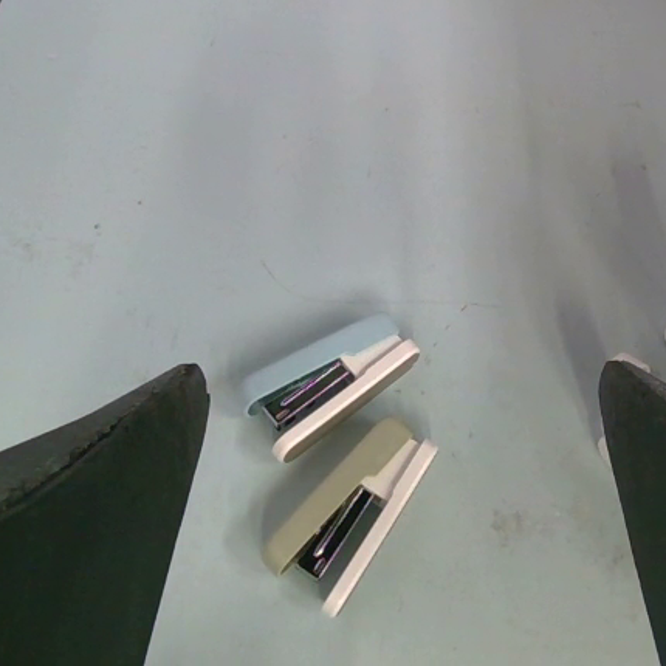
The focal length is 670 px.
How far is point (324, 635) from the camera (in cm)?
34.3
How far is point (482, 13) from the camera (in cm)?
60.6
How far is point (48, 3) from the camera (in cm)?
52.4
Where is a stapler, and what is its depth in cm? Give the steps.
Pixel: (369, 487)
Edges: (306, 572), (403, 426)
Span in pixels = √((403 − 306)² + (572 − 426)²) = 175 px
Physical span ≈ 9.1 cm
Distance = focal length × physical span / span in pixels = 670 × 9.1 / 175 = 34.8 cm
